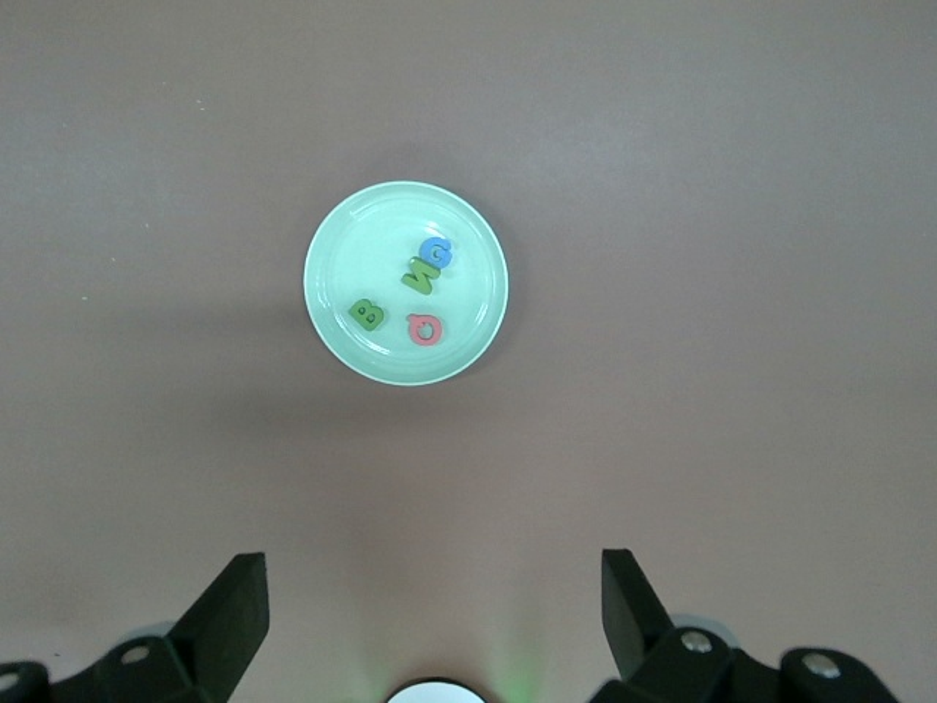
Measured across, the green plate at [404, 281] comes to 0.197 m.
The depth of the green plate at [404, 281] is 0.569 m.
